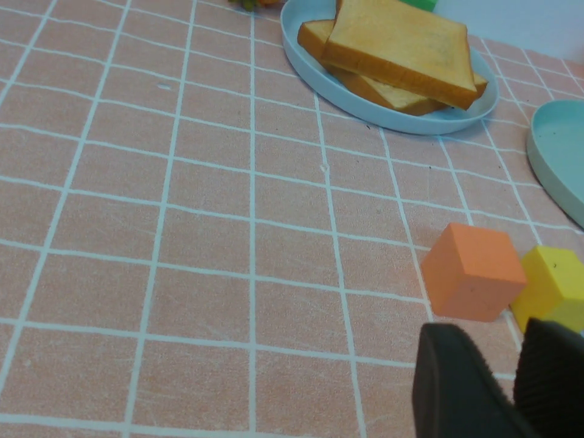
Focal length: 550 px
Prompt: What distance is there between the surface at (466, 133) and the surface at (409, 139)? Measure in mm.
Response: 68

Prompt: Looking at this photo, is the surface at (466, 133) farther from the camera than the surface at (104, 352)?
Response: Yes

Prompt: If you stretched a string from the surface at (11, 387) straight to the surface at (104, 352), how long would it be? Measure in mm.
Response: 37

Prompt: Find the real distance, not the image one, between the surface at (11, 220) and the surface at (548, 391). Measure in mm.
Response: 243

